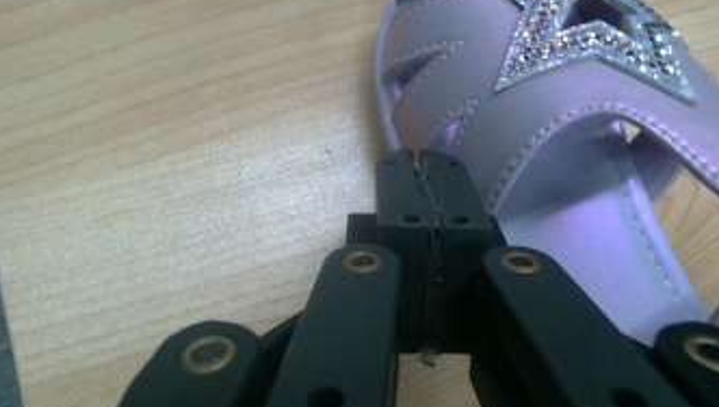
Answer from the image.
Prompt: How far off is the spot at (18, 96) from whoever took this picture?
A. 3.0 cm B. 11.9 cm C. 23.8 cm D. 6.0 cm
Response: B. 11.9 cm

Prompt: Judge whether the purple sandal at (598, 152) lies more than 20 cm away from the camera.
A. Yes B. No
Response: B. No

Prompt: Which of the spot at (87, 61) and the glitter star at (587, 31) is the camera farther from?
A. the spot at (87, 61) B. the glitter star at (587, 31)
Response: A. the spot at (87, 61)

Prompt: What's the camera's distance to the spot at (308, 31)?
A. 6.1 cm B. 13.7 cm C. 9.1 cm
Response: B. 13.7 cm

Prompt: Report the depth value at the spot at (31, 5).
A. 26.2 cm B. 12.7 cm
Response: B. 12.7 cm

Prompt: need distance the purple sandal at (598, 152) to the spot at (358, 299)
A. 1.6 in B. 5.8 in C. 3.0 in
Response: C. 3.0 in

